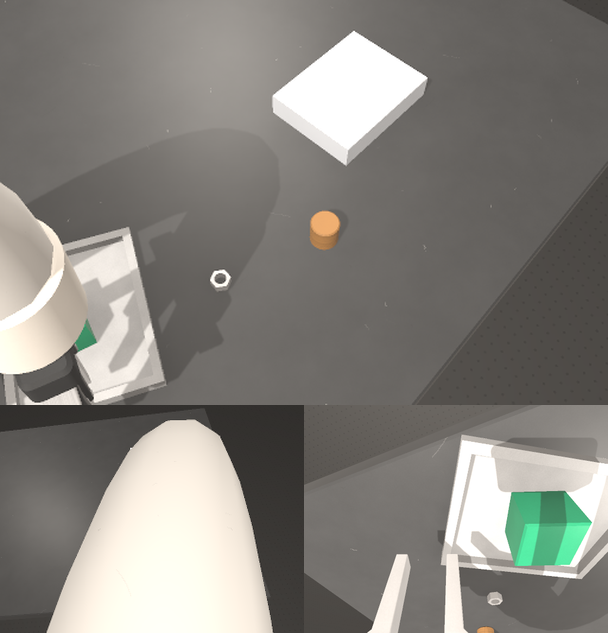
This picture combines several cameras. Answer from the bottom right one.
In camera coordinates, the tray @ [494, 497] has a depth of 15.2cm.
The estimated depth of the nut @ [496, 596] from the camera is 23.7cm.
The cube @ [544, 528] lies at roughly 11.8cm from the camera.
Of the two, point [506, 583] and point [363, 456], the farther is point [363, 456].
Seen from the camera, point [350, 577] lies at a depth of 22.4cm.
Depth-wise, of point [457, 449] and point [545, 595], the nearer is point [457, 449].
